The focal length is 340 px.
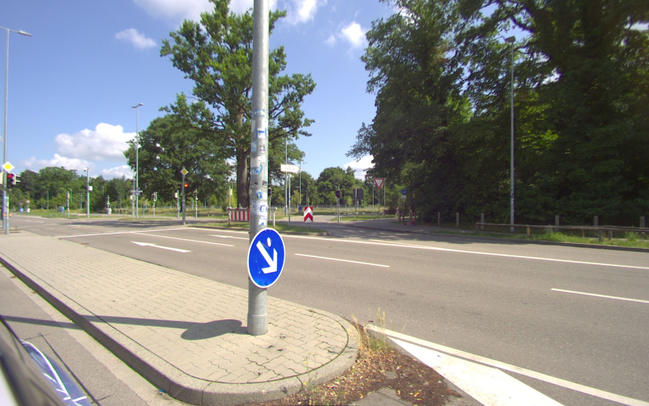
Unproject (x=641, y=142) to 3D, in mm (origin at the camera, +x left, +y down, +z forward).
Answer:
(-15293, -2717, 16001)

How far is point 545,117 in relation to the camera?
19613 millimetres

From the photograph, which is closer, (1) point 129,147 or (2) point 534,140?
(2) point 534,140

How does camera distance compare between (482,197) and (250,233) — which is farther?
(482,197)

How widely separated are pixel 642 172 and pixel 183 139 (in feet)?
210

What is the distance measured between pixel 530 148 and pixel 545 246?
951 centimetres

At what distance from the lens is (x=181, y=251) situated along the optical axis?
36.0 feet

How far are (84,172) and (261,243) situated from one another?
128ft

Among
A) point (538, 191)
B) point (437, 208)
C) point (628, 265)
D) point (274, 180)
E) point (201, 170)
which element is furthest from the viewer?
point (201, 170)

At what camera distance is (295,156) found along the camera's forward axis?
48.5m

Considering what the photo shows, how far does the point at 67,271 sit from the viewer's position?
24.1ft

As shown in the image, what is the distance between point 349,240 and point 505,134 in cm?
1331

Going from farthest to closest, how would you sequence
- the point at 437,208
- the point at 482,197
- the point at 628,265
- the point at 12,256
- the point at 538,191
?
the point at 437,208 → the point at 482,197 → the point at 538,191 → the point at 12,256 → the point at 628,265

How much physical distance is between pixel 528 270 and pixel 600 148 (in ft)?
44.8

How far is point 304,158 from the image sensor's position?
1970 inches

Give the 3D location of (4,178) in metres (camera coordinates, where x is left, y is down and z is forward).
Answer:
(19.31, -1.38, 20.67)

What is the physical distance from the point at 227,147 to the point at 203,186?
148ft

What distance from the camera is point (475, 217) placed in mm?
21717

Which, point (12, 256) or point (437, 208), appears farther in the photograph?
point (437, 208)

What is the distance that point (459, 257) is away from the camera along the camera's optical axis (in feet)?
29.5

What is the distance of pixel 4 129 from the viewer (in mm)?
20737

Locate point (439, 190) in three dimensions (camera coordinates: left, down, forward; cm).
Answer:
(-873, -82, 2456)

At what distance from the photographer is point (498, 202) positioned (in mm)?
20987
